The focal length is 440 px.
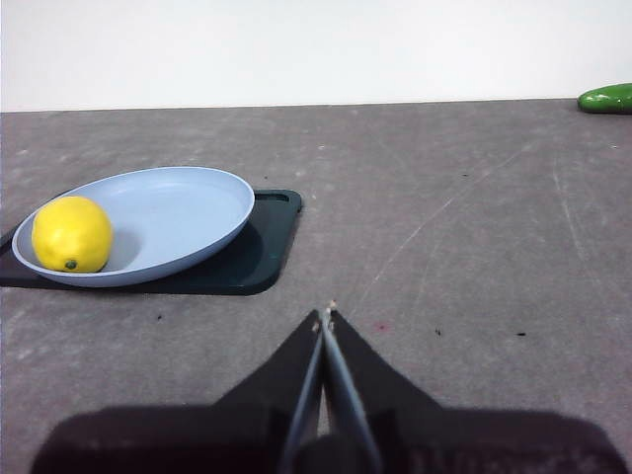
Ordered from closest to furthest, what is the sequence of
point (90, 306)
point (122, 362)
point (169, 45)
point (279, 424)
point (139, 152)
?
point (279, 424), point (122, 362), point (90, 306), point (139, 152), point (169, 45)

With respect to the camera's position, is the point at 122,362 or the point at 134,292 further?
the point at 134,292

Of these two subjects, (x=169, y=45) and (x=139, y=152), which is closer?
(x=139, y=152)

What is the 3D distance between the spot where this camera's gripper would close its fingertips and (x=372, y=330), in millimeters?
186

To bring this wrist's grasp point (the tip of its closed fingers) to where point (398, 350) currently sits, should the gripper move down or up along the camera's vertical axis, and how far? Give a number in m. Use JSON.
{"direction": "down", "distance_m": 0.044}

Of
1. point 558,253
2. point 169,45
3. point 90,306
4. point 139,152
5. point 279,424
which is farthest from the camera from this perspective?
point 169,45

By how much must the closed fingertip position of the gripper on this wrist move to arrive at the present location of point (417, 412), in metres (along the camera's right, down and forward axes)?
(0.011, -0.007, -0.065)

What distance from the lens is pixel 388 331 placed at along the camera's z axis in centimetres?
30.1

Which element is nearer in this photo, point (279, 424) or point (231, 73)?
point (279, 424)

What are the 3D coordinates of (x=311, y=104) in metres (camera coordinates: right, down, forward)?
(-0.021, -0.227, 0.768)

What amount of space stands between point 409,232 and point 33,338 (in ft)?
1.002

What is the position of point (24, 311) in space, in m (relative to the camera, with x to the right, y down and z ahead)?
(-0.227, 0.058, 0.338)

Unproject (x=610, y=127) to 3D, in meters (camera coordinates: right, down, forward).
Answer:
(0.385, -0.145, 0.599)

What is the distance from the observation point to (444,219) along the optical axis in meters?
0.420

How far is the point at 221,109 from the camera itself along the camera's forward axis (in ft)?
2.539

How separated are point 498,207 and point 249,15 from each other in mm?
508

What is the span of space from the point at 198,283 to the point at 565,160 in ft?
1.414

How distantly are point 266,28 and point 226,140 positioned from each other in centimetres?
21.4

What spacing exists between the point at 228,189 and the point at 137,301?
0.151m

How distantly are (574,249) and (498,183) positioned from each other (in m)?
0.130

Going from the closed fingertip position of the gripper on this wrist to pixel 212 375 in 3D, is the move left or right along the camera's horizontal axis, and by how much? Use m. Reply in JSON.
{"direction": "left", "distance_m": 0.070}

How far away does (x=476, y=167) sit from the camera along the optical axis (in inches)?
20.36

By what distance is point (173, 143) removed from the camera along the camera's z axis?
0.636 metres

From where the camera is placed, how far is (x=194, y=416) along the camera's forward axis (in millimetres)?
57

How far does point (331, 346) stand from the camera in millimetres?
108

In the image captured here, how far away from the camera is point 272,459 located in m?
0.063

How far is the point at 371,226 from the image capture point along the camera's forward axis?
41.7cm
